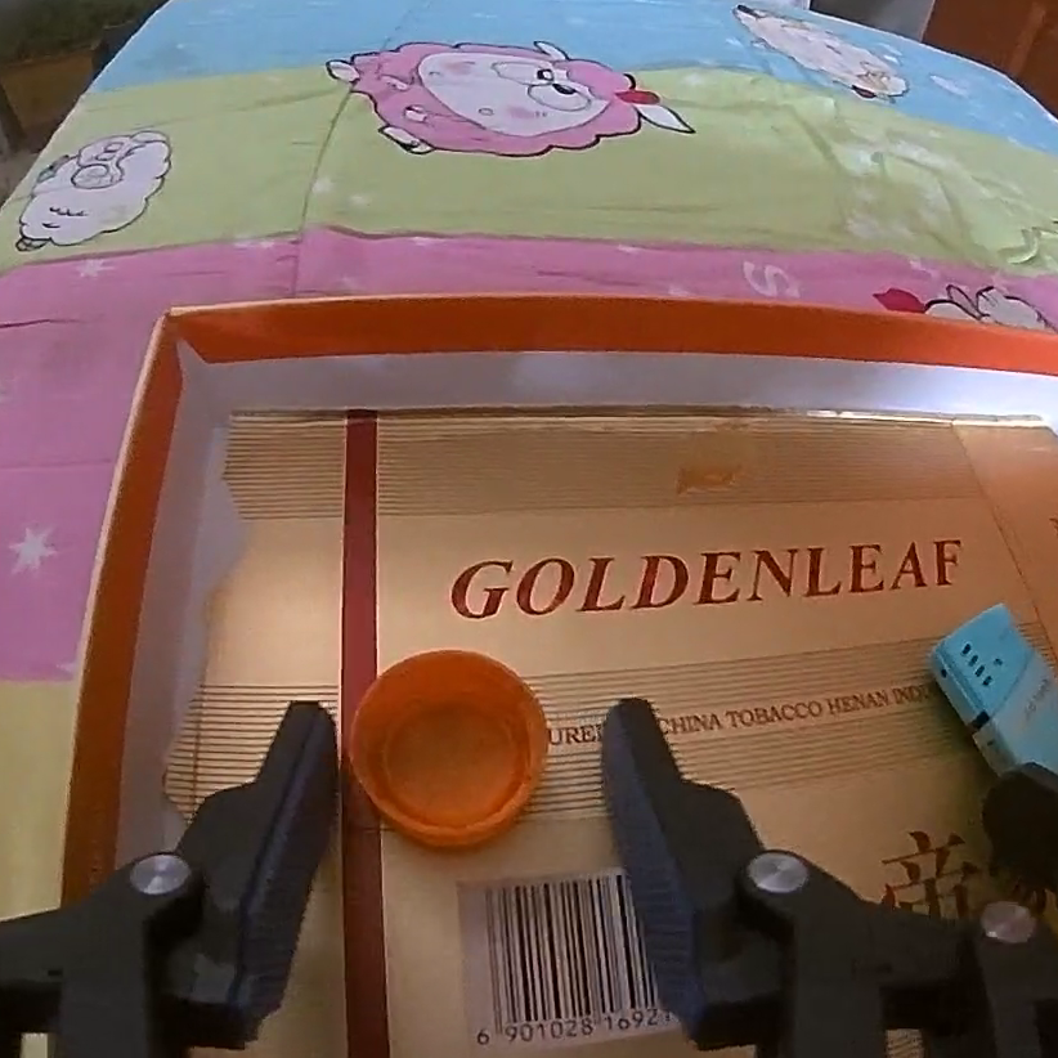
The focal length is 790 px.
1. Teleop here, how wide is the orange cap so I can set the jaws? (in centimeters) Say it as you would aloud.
three centimetres
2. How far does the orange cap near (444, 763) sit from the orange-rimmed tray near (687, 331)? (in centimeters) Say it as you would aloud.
ten centimetres
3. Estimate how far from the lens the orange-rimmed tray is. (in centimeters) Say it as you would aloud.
fifteen centimetres
